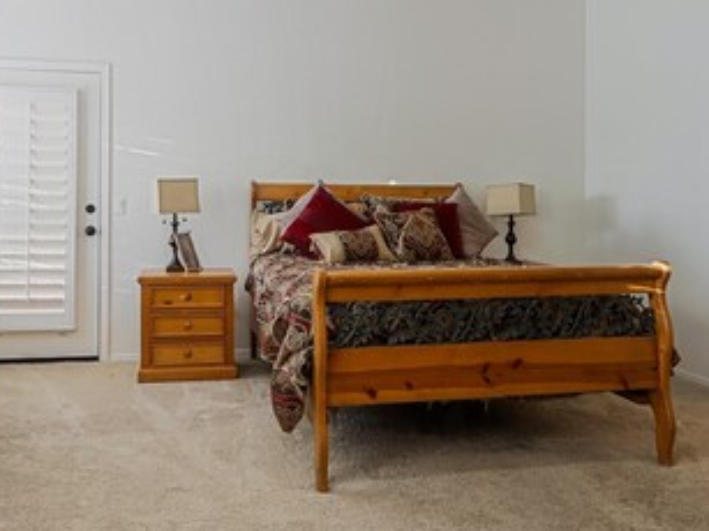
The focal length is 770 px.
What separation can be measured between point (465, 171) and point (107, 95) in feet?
8.89

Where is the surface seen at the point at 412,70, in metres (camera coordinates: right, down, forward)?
(0.43, -1.49, 5.73)

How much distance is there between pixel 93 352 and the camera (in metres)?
5.38

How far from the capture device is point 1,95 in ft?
16.5

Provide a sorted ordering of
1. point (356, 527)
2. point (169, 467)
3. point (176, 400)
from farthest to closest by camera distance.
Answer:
point (176, 400)
point (169, 467)
point (356, 527)

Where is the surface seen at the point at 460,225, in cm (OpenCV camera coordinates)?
(74, -30, 544)

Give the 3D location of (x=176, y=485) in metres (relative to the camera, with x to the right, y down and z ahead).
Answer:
(-0.73, 0.89, 3.19)

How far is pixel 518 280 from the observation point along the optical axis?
10.8 feet

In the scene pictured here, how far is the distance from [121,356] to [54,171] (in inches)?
54.4

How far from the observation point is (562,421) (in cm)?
417

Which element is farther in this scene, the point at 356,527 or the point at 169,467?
the point at 169,467

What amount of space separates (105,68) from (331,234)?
203cm

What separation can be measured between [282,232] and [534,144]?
7.19 feet

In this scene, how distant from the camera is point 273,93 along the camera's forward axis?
5.49 m

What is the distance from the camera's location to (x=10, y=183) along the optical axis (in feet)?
16.7

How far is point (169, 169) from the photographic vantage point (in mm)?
5370

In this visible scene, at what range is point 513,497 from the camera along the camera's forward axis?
316 cm

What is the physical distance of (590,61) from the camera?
235 inches

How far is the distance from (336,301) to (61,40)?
3.28 meters

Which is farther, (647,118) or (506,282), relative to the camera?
(647,118)

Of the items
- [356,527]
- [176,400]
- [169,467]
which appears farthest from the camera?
[176,400]

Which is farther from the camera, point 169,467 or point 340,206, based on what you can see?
point 340,206

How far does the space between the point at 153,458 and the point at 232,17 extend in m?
3.26
